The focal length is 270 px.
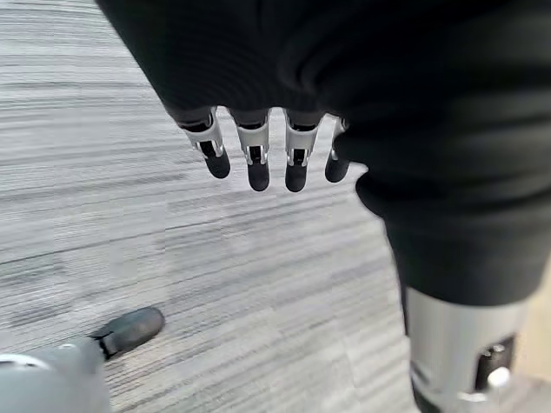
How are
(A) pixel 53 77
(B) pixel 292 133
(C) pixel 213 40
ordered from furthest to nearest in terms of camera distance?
(A) pixel 53 77
(B) pixel 292 133
(C) pixel 213 40

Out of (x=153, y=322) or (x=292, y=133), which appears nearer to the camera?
(x=292, y=133)

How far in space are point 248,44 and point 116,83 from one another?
663mm

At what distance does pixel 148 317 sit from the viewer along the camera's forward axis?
500 mm

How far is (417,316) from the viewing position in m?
0.068

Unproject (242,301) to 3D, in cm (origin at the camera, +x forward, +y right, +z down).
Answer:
(57.9, -7.1, 20.6)

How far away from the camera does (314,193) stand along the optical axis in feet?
2.278

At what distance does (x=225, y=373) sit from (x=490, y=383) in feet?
1.913

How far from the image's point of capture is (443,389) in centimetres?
6.9

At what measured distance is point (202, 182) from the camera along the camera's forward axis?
0.603 metres

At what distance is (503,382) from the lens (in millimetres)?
63

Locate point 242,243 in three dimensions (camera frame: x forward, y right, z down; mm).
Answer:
(603, -76, 82)

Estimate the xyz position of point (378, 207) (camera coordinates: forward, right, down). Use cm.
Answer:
(6.2, 2.4, 0.0)

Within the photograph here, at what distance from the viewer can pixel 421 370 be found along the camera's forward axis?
7.3 centimetres

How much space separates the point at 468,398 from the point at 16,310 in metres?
0.637

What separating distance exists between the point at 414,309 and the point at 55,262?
1.996ft

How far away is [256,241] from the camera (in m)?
0.615

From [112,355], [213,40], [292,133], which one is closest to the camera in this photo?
[213,40]

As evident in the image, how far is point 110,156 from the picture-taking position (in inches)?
22.14

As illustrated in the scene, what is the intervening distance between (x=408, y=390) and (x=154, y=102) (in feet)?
3.195

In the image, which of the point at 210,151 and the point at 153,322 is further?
the point at 153,322

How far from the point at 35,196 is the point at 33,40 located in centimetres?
31.5

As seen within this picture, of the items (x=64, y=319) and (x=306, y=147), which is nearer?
(x=306, y=147)
